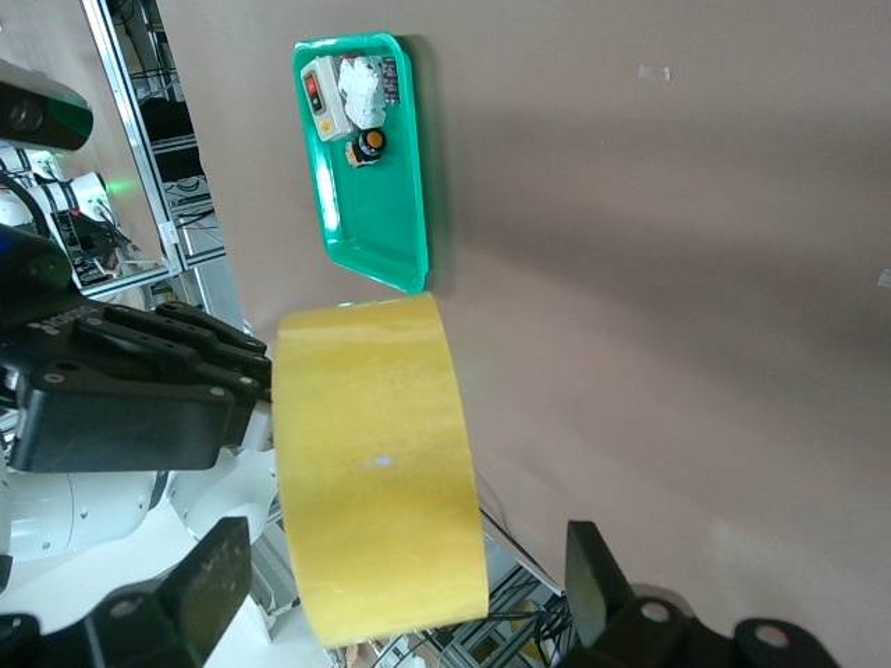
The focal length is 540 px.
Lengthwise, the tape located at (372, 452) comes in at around 10cm.
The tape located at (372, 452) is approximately 5cm in width.
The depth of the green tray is 83cm.
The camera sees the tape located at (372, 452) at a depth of 14cm.
